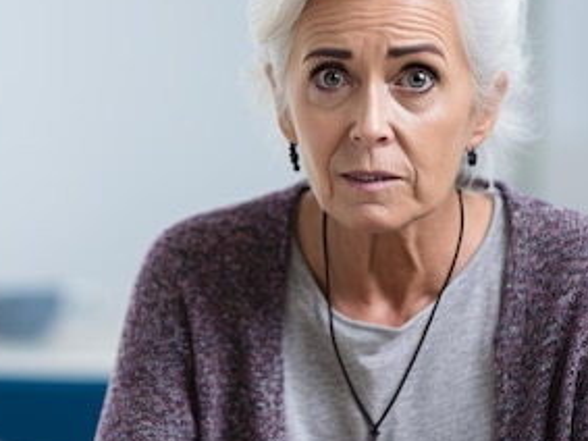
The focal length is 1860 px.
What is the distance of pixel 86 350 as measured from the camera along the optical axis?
2888mm

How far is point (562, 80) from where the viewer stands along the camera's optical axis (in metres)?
3.52

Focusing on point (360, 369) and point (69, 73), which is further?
point (69, 73)

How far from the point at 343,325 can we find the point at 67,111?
2057 mm

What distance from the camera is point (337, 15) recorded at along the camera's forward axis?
186cm

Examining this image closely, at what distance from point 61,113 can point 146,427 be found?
2091mm

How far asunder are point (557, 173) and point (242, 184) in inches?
34.9

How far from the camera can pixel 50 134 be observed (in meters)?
3.83

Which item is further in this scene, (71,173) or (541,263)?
(71,173)

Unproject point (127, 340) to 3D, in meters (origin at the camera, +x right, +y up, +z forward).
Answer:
(-0.17, -0.12, 1.88)

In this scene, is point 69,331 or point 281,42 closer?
point 281,42

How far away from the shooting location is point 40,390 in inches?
107

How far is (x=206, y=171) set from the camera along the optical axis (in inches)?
162

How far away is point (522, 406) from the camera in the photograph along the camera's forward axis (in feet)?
5.98

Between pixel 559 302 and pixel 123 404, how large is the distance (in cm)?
44

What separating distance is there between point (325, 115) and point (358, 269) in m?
0.17

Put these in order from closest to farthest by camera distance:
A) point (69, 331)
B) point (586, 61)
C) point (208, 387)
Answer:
point (208, 387)
point (69, 331)
point (586, 61)

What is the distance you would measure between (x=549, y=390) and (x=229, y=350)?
0.32m

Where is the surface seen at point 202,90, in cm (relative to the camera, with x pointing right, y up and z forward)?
(-20, 28, 408)

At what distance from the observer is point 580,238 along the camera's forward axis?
187 cm

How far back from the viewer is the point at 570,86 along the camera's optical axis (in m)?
3.54

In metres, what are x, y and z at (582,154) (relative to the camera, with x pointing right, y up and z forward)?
(0.53, 0.12, 3.47)

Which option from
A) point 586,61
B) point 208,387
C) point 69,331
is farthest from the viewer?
point 586,61
